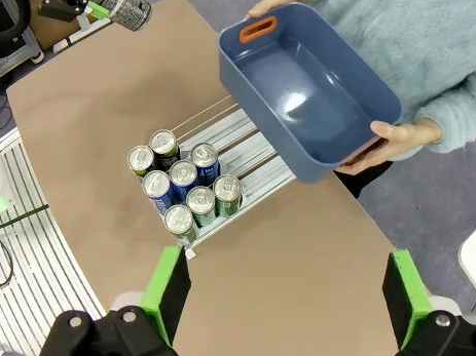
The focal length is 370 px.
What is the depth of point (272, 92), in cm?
65.5
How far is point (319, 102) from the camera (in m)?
0.664
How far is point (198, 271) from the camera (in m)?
0.729
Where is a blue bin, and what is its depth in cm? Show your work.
Pixel: (306, 89)
Edge pixels: (254, 19), (359, 152)
Size in the image = √((359 - 254)² + (152 - 19)²) = 169 px
Actual size ≈ 29.1 cm
Depth = focal length · actual size / size in the image = 370 · 29.1 / 169 = 63.7 cm
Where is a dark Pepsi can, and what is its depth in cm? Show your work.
Pixel: (183, 175)
Edge pixels: (171, 184), (197, 176)
Size in the image = √((197 - 171)² + (184 - 176)²) = 27 px
Actual size ≈ 4.9 cm
Depth = focal length · actual size / size in the image = 370 · 4.9 / 27 = 67.1 cm
